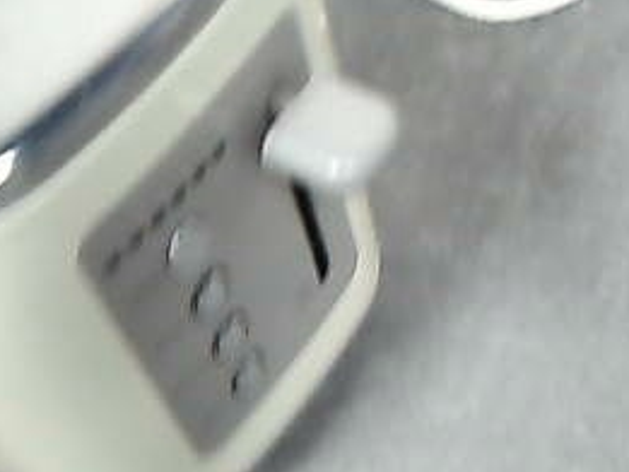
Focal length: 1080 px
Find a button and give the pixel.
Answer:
<328, 133>
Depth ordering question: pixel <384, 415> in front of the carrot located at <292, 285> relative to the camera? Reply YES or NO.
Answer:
I don't see a carrot.
